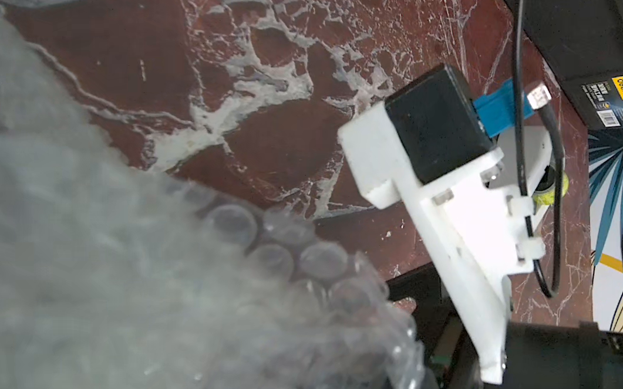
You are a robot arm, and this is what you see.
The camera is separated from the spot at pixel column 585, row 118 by 477 mm.
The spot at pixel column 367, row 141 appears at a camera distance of 131 mm.
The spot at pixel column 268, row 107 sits 225 mm from the camera.
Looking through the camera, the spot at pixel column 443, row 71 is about 115 mm away.
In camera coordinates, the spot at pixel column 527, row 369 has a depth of 114 mm.
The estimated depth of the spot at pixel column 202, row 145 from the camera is 206 mm.
